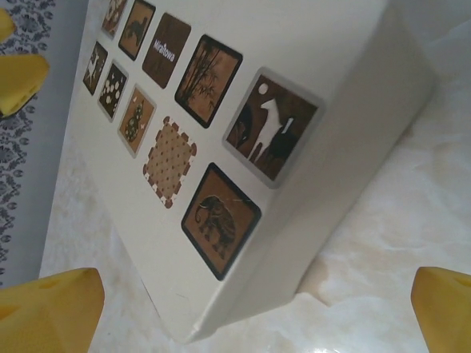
In the pointing direction, the distance still to close between the jaws and the box at x=241, y=129 is 0.06 m.
To line the gripper up with the box at x=241, y=129 in its own frame, it must move 0.03 m up.
